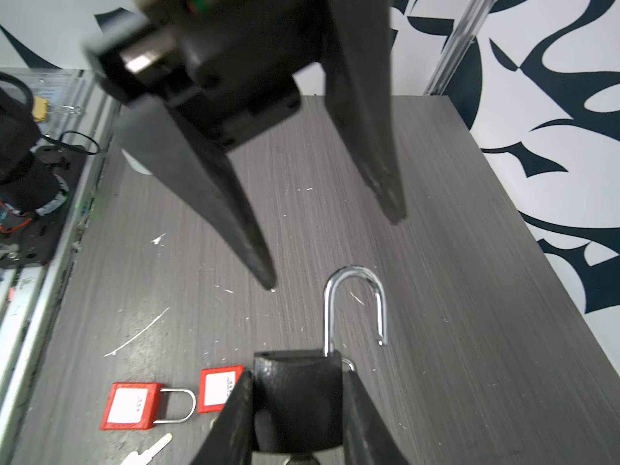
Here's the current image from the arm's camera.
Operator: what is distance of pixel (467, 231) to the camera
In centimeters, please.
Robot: 45.0 cm.
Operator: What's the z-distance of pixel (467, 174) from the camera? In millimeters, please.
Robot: 519 mm.
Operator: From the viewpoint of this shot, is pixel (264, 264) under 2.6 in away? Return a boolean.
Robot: False
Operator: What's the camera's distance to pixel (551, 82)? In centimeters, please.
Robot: 44.7 cm.
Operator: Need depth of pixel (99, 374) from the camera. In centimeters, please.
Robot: 27.8 cm.
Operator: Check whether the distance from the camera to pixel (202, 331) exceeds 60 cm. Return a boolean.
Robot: False
